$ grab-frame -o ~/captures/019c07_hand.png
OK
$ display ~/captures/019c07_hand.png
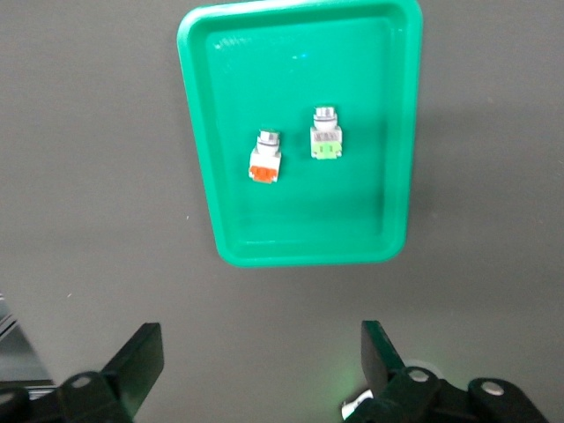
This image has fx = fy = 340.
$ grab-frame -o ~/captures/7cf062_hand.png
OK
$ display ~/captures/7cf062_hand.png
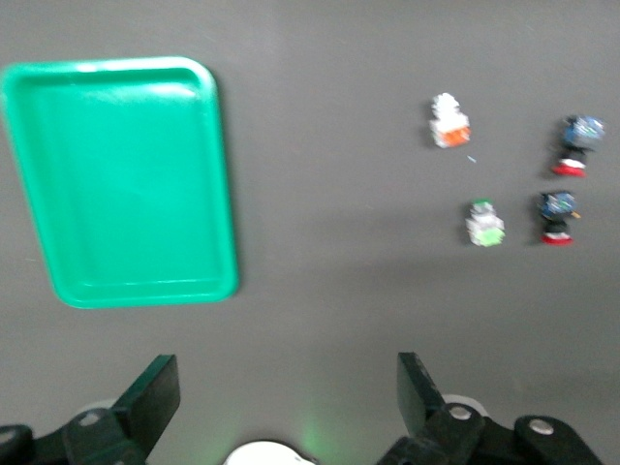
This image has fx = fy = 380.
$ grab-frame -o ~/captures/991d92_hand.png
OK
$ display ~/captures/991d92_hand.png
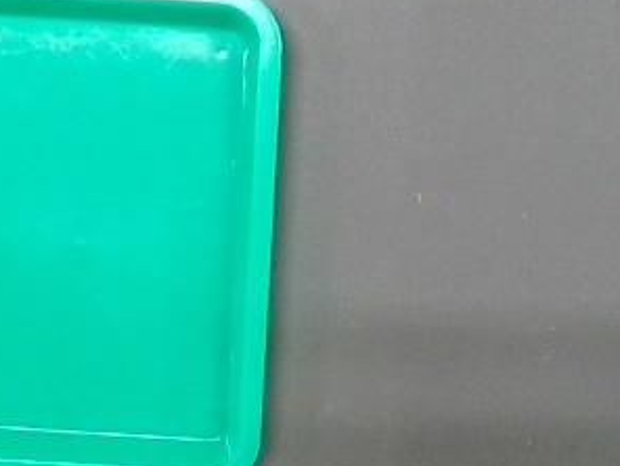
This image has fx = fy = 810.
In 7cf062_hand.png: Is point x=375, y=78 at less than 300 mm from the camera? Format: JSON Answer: {"value": false}
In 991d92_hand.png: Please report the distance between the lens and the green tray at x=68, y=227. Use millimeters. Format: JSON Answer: {"value_mm": 551}
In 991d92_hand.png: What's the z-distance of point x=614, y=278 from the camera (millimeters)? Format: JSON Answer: {"value_mm": 564}
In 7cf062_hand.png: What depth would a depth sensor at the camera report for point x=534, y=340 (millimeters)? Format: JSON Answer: {"value_mm": 622}
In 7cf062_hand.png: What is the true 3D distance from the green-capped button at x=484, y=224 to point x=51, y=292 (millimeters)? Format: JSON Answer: {"value_mm": 657}
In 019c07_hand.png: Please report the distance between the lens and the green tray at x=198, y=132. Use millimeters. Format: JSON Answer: {"value_mm": 418}
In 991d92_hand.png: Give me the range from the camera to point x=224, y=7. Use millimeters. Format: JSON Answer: {"value_mm": 511}
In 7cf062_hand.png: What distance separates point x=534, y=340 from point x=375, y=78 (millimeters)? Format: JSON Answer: {"value_mm": 494}
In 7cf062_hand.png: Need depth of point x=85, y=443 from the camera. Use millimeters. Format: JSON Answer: {"value_mm": 94}
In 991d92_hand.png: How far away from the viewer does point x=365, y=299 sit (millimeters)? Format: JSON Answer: {"value_mm": 563}
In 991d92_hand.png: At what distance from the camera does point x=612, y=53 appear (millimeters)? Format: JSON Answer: {"value_mm": 541}
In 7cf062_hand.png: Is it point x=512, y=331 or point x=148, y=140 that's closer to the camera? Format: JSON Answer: {"value": "point x=148, y=140"}
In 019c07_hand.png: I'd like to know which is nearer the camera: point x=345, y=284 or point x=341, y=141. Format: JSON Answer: {"value": "point x=341, y=141"}
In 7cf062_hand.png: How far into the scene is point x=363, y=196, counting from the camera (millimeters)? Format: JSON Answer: {"value_mm": 541}
